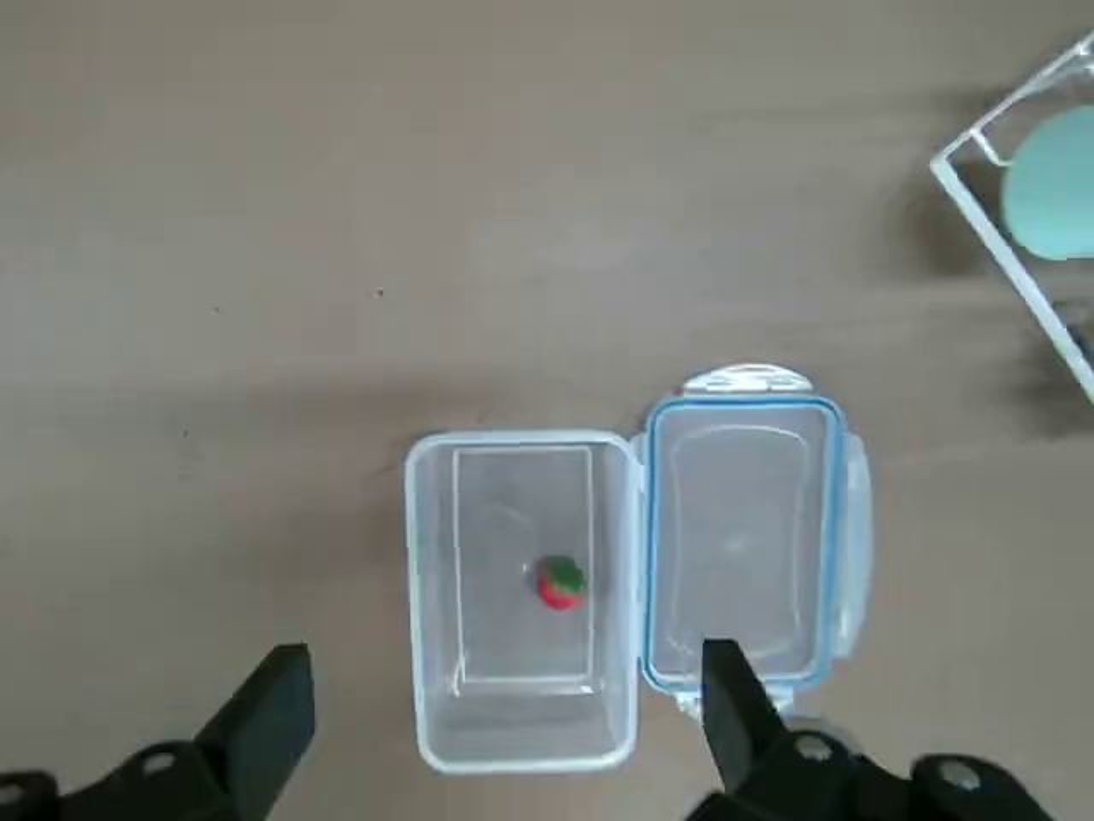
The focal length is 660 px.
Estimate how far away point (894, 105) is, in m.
0.411
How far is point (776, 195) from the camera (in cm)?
41.6
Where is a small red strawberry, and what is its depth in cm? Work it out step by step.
Location: (559, 580)
Edges: (561, 556), (561, 609)
Apparent size = 609 − 556 = 53 px
Physical size ≈ 3.4 cm
Distance = focal length × physical size / apparent size = 660 × 3.4 / 53 = 42.3 cm
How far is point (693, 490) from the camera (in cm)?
43.7
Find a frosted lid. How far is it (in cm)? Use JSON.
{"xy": [746, 469], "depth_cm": 43.7}
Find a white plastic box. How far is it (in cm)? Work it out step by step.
Location: (720, 525)
Edges: (412, 626), (871, 520)
Apparent size = √((871 − 412)² + (626 − 520)²) = 471 px
Physical size ≈ 30.4 cm
Distance = focal length × physical size / apparent size = 660 × 30.4 / 471 = 42.6 cm
